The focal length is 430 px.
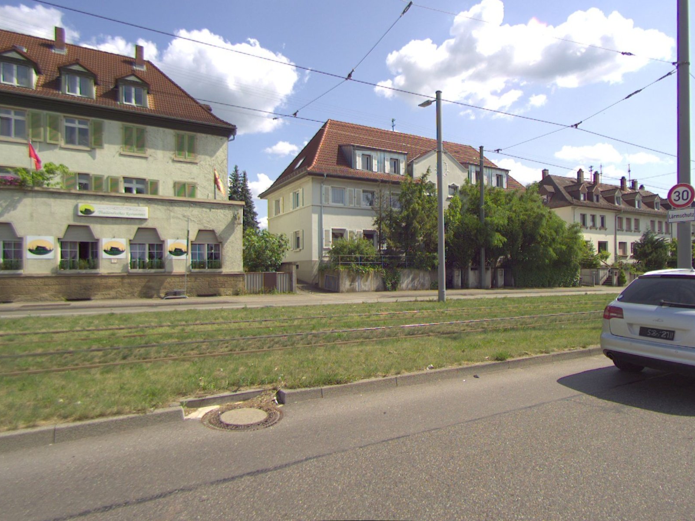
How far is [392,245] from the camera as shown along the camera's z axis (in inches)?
1194

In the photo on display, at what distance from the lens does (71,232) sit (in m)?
21.1

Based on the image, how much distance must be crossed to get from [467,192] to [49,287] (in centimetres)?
2966

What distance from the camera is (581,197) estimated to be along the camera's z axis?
48.1 meters

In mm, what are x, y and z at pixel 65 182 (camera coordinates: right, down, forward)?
(-15684, -4161, 24616)

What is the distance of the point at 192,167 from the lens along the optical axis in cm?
2777

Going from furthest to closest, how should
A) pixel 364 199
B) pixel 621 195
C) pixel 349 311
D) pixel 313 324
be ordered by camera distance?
pixel 621 195 → pixel 364 199 → pixel 349 311 → pixel 313 324

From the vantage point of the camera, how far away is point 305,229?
106ft

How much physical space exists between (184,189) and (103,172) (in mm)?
4412

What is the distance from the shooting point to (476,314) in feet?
40.5

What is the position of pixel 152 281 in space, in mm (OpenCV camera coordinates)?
(-10002, 1028, 22443)

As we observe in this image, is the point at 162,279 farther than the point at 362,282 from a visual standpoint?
No

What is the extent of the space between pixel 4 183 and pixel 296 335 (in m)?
18.7

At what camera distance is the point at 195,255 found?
23.6 meters

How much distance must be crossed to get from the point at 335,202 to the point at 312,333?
80.0 feet

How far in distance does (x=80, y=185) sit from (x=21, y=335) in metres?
14.6

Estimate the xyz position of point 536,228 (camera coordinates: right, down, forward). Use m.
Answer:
(15.03, -2.45, 33.32)

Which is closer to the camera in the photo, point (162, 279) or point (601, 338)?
point (601, 338)

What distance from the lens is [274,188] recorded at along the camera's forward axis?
3825 cm

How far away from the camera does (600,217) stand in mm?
49239

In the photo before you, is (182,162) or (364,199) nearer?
(182,162)

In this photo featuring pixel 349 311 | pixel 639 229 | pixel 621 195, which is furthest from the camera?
pixel 621 195

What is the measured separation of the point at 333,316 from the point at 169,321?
165 inches
